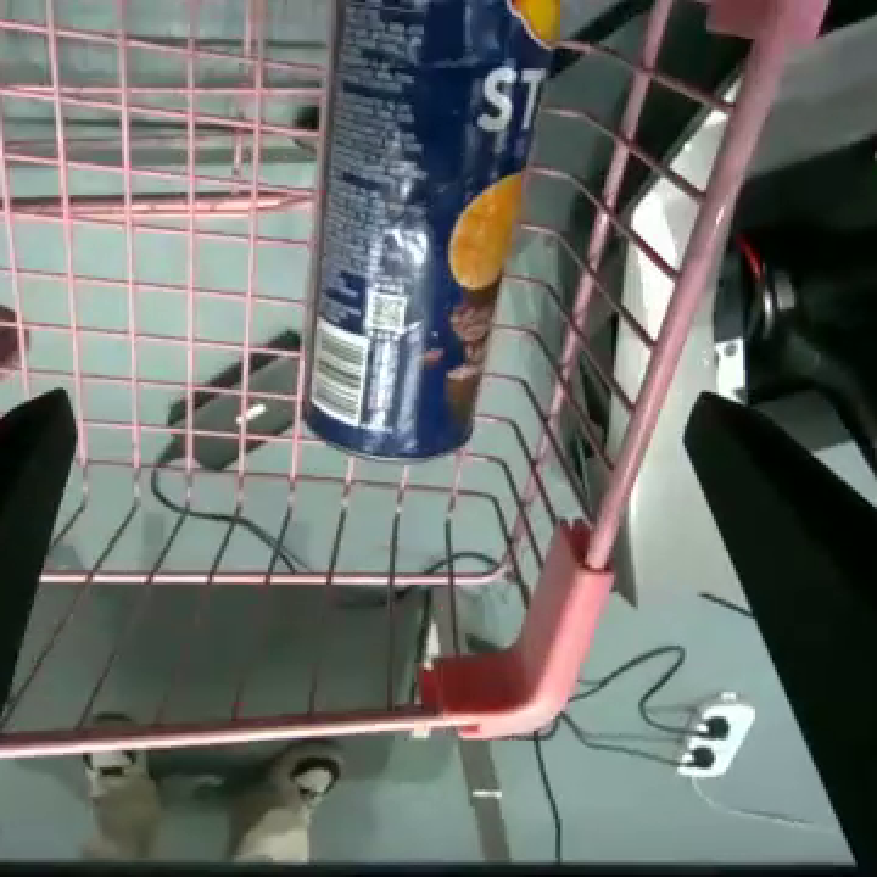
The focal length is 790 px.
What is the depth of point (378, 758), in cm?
140.9
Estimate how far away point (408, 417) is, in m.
0.282
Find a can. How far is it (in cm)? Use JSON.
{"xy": [437, 59], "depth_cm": 21.9}
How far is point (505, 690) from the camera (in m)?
0.307
